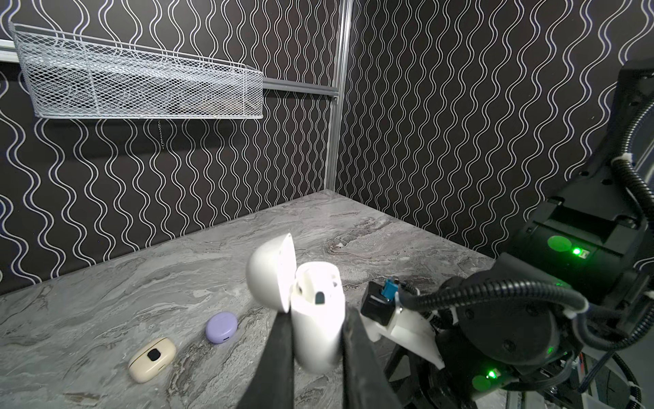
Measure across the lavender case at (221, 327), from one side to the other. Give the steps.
True span ≈ 4.6 cm
Opposite edges: (213, 316), (229, 338)
Span in pixels = √((229 − 213)² + (338 − 316)²) = 27 px
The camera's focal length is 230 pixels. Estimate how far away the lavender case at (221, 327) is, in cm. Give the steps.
Depth = focal length × true span / span in pixels = 230 × 4.6 / 27 = 39.2 cm
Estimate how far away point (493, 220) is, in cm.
68.0
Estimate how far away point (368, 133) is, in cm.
91.5
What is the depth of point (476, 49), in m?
0.622
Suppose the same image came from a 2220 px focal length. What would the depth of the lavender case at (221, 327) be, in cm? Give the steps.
Depth = focal length × true span / span in pixels = 2220 × 4.6 / 27 = 378.2 cm
